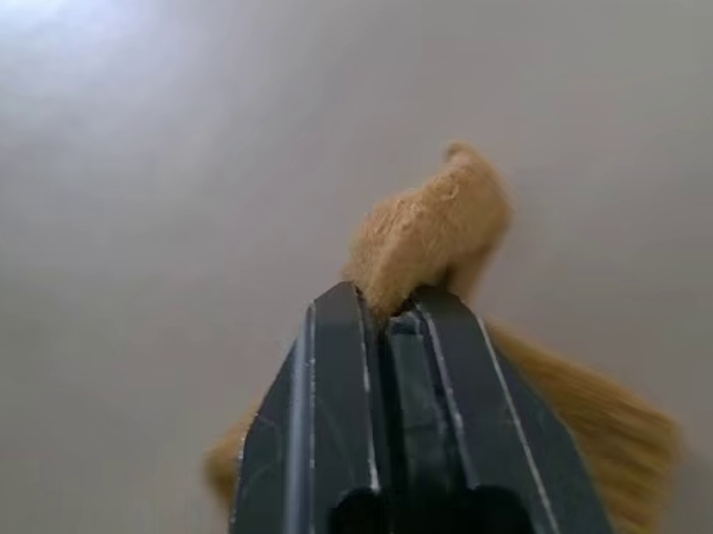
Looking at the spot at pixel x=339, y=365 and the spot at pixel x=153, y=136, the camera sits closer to the spot at pixel x=339, y=365.
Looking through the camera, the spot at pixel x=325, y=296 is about 8.9 centimetres away.
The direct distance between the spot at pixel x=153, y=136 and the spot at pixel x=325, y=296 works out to 18.7 centimetres.
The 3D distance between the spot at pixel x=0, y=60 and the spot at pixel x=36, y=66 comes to 5.1 centimetres.
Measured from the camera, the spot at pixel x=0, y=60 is 36.7 centimetres away.
